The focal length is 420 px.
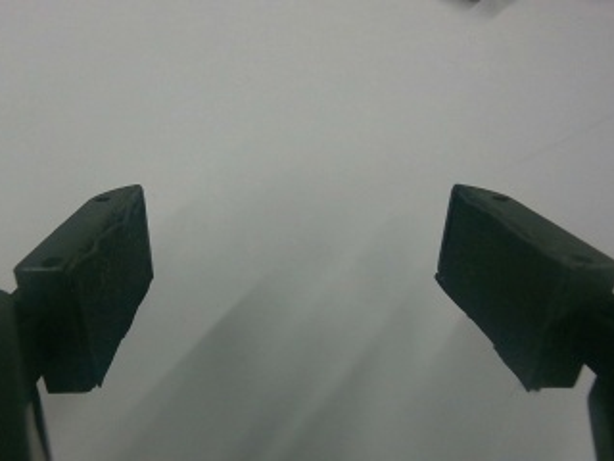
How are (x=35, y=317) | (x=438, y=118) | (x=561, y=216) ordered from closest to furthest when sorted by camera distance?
(x=35, y=317), (x=561, y=216), (x=438, y=118)

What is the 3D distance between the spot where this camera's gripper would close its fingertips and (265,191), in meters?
0.04

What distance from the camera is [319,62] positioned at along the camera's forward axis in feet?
0.63

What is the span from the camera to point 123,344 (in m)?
0.12

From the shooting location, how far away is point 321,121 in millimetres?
172

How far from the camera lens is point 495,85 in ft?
0.63

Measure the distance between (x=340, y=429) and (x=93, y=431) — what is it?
2.55 inches

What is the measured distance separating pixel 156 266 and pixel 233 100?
8.2 centimetres

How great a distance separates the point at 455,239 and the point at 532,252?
24 millimetres

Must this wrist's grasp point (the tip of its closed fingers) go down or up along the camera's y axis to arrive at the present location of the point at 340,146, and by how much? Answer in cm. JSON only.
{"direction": "up", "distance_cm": 2.8}

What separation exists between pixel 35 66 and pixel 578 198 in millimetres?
230

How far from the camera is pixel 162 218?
14.0 centimetres

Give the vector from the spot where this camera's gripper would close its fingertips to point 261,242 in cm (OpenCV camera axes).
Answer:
(-1.0, 0.9, 3.1)

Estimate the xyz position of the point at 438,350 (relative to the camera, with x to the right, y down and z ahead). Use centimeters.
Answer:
(3.8, 3.5, 12.5)

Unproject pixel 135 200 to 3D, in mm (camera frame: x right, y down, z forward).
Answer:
(-41, -7, 96)

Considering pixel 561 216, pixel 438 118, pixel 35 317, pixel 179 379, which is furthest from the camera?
pixel 438 118

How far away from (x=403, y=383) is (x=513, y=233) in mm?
56

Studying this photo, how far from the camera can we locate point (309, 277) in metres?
0.13

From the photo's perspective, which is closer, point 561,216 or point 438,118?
point 561,216

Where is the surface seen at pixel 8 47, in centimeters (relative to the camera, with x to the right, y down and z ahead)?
(-14.0, -8.6, 18.2)

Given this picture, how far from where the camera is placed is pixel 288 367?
11.8 cm

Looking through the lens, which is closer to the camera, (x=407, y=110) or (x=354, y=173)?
(x=354, y=173)

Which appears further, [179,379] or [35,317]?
[179,379]

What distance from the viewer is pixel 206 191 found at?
148 mm

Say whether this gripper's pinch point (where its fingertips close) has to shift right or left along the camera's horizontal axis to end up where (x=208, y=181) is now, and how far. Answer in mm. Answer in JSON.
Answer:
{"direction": "left", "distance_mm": 32}

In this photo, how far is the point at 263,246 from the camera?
13.8 cm

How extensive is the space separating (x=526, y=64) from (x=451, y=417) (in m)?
0.17
